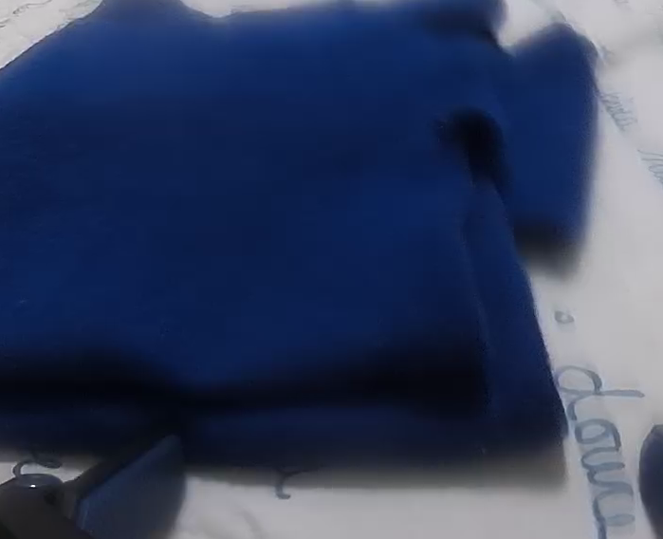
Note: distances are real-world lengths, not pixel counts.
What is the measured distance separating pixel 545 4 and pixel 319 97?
0.29 metres

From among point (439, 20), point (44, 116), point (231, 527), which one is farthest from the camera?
point (439, 20)

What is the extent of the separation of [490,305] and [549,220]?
0.205 ft

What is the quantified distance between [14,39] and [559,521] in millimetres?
472

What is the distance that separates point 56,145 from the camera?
203mm

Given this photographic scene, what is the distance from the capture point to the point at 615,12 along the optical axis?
1.377 feet

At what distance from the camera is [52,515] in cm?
8.0

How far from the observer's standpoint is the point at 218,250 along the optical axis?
181mm

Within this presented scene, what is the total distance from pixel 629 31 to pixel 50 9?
1.408ft

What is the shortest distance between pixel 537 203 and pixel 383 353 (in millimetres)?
91

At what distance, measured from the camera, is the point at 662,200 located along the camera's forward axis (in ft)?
0.78

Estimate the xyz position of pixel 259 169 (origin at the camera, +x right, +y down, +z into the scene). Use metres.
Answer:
(-0.021, -0.028, 0.199)

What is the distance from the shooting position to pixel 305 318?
0.543ft

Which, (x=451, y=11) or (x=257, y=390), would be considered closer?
(x=257, y=390)

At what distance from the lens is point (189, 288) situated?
175 mm

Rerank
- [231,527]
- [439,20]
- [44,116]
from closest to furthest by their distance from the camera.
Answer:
[231,527], [44,116], [439,20]

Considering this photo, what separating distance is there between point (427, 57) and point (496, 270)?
0.373ft

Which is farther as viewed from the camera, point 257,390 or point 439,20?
point 439,20

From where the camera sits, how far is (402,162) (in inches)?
7.88

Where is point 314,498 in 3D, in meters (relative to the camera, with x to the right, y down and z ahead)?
(-0.005, 0.052, 0.157)

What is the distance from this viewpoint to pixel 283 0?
0.46 metres

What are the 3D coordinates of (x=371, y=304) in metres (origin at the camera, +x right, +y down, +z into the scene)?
(0.009, 0.008, 0.165)

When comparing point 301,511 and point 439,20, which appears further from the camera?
point 439,20
